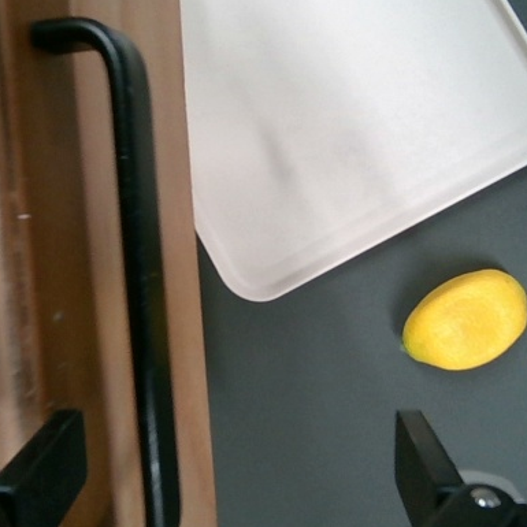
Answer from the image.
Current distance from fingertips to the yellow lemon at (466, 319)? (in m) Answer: 0.228 m
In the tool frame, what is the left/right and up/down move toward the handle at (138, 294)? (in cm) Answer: left: 2.9 cm, then up: 3.6 cm
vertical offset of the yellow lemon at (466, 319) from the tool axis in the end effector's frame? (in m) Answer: down: 0.022 m
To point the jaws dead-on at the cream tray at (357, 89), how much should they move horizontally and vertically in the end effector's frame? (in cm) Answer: right: 7.3 cm, then up: 13.0 cm
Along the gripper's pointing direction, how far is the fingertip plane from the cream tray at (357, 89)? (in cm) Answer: 24.2 cm
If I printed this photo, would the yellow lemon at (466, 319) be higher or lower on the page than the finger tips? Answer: higher
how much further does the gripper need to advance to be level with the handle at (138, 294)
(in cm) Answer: 0.7 cm
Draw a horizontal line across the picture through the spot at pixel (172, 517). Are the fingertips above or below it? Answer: above
